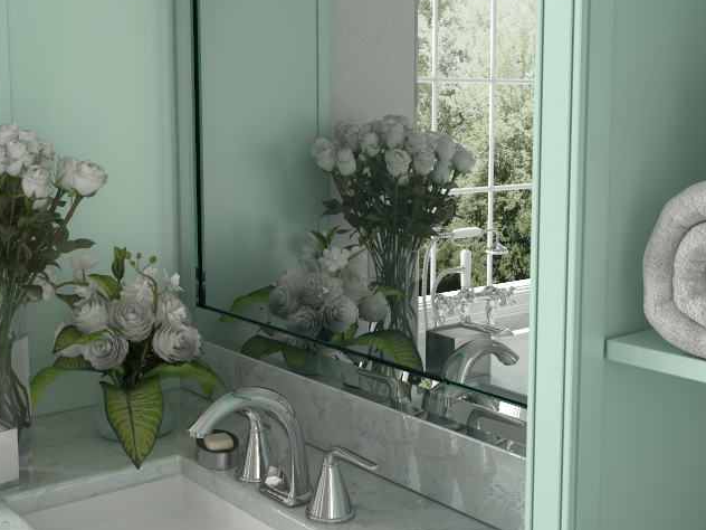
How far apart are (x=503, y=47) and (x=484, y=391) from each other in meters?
0.54

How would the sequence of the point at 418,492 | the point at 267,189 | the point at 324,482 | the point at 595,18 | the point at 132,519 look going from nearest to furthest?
the point at 595,18 < the point at 324,482 < the point at 418,492 < the point at 132,519 < the point at 267,189

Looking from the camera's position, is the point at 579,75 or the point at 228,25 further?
the point at 228,25

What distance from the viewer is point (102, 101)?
7.04 feet

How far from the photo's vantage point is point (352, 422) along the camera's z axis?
72.8 inches

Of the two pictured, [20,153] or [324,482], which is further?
[20,153]

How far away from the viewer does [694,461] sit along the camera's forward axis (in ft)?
3.38

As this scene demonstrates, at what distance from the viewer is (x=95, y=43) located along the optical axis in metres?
2.12

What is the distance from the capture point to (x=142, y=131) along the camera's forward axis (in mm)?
2217

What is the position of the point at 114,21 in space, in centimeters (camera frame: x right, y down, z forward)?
(-52, -53, 214)

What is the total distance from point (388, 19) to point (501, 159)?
1.15 feet

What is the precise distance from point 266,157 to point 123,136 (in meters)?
0.38

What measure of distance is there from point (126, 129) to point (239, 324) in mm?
508

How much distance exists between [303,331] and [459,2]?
740 mm

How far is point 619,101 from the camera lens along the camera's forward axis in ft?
2.90

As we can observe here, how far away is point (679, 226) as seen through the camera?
0.84m

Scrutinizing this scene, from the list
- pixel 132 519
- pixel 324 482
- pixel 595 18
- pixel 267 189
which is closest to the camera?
pixel 595 18

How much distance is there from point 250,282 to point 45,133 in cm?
54

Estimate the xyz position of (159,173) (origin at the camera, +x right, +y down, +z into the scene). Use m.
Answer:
(-0.44, -0.21, 2.26)

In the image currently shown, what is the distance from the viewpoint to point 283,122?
1953 mm

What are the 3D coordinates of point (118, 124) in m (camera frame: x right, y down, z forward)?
(-0.52, -0.31, 2.18)

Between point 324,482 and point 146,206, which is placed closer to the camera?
point 324,482

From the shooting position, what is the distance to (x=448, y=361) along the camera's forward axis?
165 centimetres
